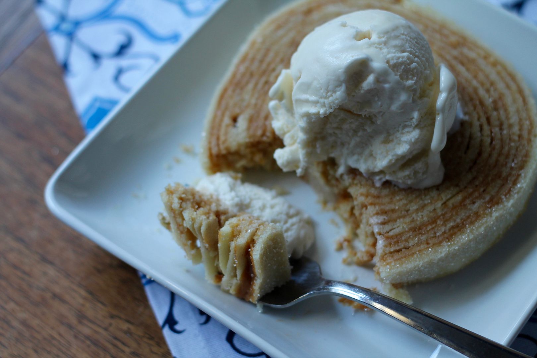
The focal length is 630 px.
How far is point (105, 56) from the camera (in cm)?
26.4
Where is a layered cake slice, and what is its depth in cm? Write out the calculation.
Location: (237, 233)
Endpoints: (161, 194), (288, 260)
Size in the image = √((288 - 161)² + (260 - 194)²) = 143 px
Physical size ≈ 4.5 cm
Depth = focal length × physical size / size in the image = 630 × 4.5 / 143 = 19.8 cm
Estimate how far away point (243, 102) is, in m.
0.23
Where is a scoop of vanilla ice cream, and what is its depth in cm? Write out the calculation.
Location: (366, 101)
Endpoints: (278, 77), (451, 124)
Size in the image = √((451 - 278)² + (124 - 77)²) = 179 px
Physical size ≈ 5.4 cm
Depth = focal length × physical size / size in the image = 630 × 5.4 / 179 = 19.0 cm
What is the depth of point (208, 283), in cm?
20.4
